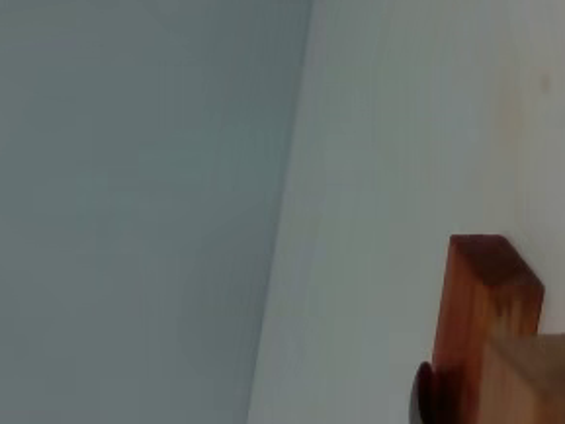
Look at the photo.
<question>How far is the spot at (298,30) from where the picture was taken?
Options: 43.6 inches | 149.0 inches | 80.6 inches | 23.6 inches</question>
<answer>23.6 inches</answer>
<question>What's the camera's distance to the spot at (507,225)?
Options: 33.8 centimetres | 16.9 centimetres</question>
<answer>33.8 centimetres</answer>
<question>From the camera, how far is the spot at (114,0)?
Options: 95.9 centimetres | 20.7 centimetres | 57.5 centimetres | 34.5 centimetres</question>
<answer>57.5 centimetres</answer>
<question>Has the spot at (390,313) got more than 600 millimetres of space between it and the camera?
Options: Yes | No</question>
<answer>No</answer>
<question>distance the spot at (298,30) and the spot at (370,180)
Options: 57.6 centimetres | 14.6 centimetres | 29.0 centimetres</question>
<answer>14.6 centimetres</answer>
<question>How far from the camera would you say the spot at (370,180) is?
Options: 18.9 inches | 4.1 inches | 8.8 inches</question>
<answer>18.9 inches</answer>
